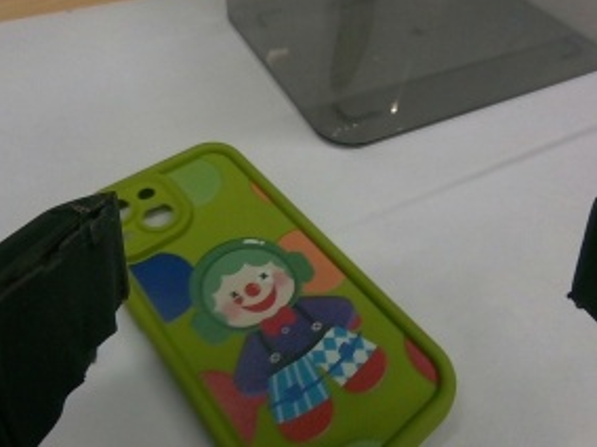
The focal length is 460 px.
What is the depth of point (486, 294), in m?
0.184
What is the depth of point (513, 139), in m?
0.247
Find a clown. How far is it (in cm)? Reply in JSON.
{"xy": [305, 349], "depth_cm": 15.4}
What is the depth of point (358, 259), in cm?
19.2
